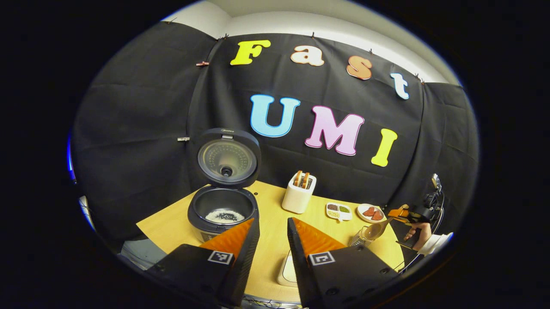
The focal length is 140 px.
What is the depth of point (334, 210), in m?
0.681
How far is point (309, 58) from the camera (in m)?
0.727
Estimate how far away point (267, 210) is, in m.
0.623
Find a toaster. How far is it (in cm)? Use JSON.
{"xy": [299, 192], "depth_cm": 61.0}
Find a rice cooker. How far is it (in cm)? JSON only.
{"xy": [223, 201], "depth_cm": 48.1}
